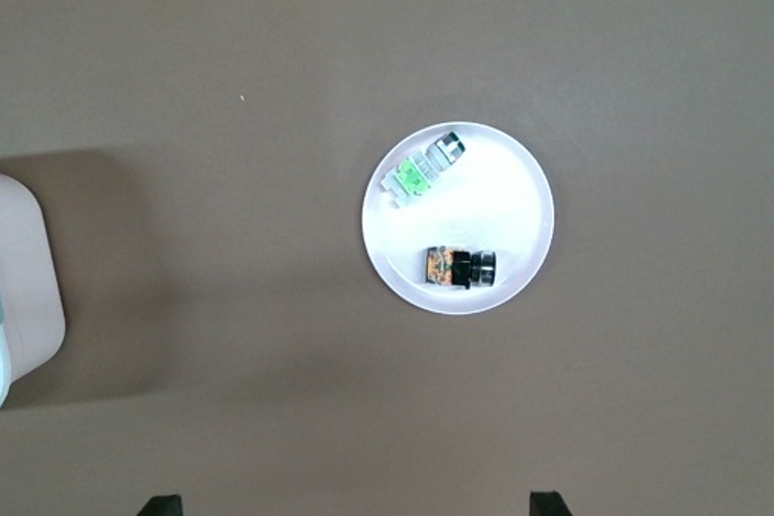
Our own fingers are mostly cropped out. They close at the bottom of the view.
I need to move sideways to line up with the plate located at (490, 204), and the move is 0.108 m to the right.
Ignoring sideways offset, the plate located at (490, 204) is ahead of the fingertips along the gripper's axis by 0.424 m.
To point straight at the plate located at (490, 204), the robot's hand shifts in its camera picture up.
